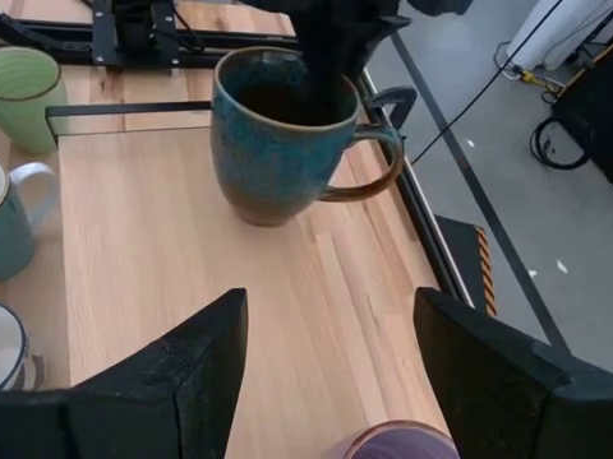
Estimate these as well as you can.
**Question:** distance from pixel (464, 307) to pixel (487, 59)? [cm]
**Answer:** Looks like 290.9 centimetres.

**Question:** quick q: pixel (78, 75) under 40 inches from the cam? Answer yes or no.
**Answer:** Yes

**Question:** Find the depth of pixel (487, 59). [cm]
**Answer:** I'd estimate 257.6 centimetres.

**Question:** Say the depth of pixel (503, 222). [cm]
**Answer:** The depth is 187.2 centimetres.

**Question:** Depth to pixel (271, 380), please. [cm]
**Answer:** Somewhere near 31.0 centimetres.

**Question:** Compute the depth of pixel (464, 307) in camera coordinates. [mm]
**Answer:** Pixel (464, 307) sits about 93 millimetres away.

